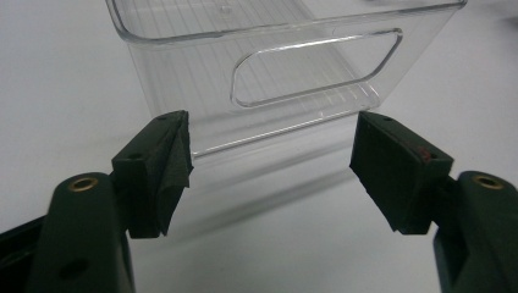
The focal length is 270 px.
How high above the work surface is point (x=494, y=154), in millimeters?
0mm
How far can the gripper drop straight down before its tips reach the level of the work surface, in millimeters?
48mm
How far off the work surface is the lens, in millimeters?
136mm
